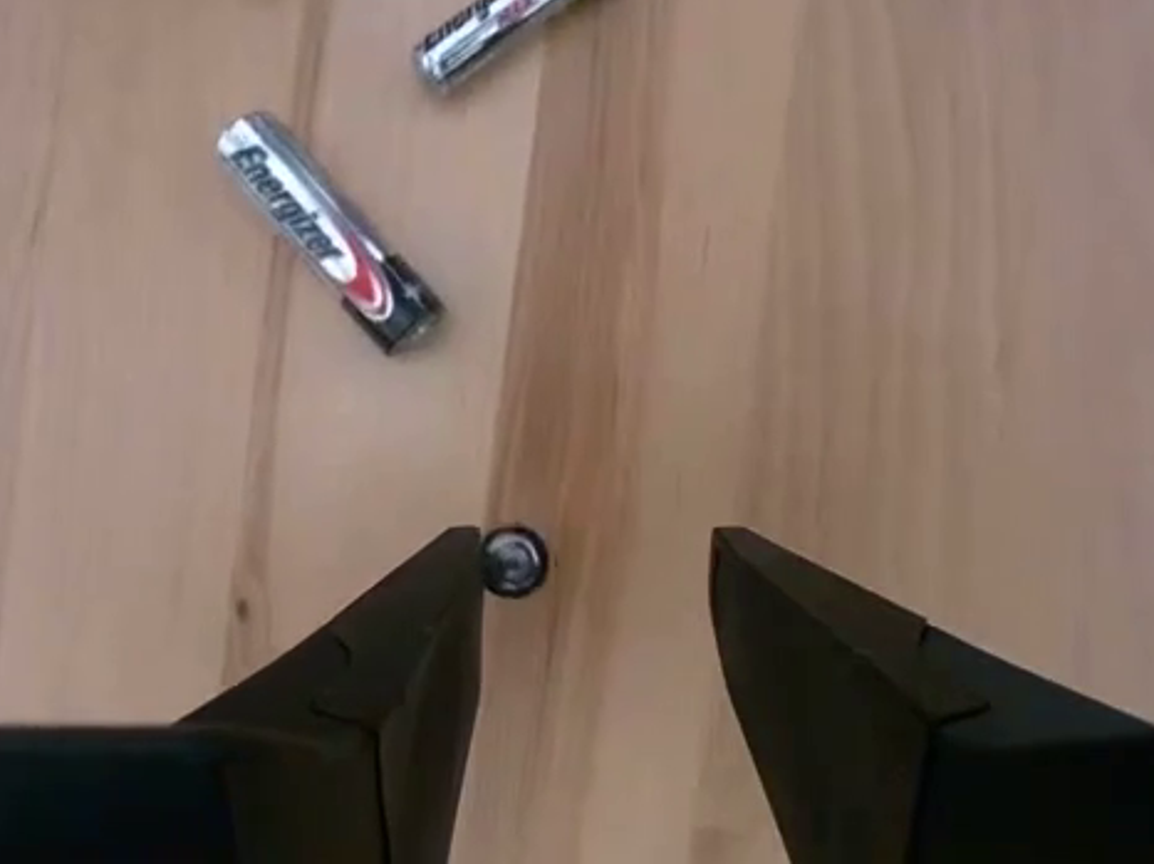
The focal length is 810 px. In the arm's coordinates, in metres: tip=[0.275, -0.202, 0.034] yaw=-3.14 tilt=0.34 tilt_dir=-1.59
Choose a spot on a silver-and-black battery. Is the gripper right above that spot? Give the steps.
Silver-and-black battery: at (330, 233)
Where the gripper would land: (575, 528)
Offset right in the picture ≈ -0.044 m
Offset up in the picture ≈ 0.053 m
Picture right, in the arm's axes = (cos(yaw), sin(yaw)) = (cos(-3.14), sin(-3.14)) = (-1.000, -0.002)
Picture up, in the arm's axes = (-sin(yaw), cos(yaw)) = (0.002, -1.000)
Move = offset right × picture right + offset up × picture up = -0.044 × (-1.000, -0.002) + 0.053 × (0.002, -1.000) = (0.044, -0.053) m
Target = tip + move = (0.275, -0.202) + (0.044, -0.053) = (0.319, -0.255) m
Distance to move = √(0.044² + (-0.053)²) = 0.069 m
Lined up (within 0.02 m)? 0.069 ≥ 0.02, so no
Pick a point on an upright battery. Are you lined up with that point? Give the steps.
Upright battery: at (513, 563)
Where the gripper would land: (575, 528)
Offset right in the picture ≈ -0.012 m
Offset up in the picture ≈ -0.006 m
Picture right, in the arm's axes = (cos(yaw), sin(yaw)) = (cos(-3.14), sin(-3.14)) = (-1.000, -0.002)
Picture up, in the arm's axes = (-sin(yaw), cos(yaw)) = (0.002, -1.000)
Move = offset right × picture right + offset up × picture up = -0.012 × (-1.000, -0.002) + (-0.006) × (0.002, -1.000) = (0.012, 0.006) m
Target = tip + move = (0.275, -0.202) + (0.012, 0.006) = (0.287, -0.196) m
Distance to move = √(0.012² + 0.006²) = 0.013 m
Lined up (within 0.02 m)? 0.013 < 0.02, so yes
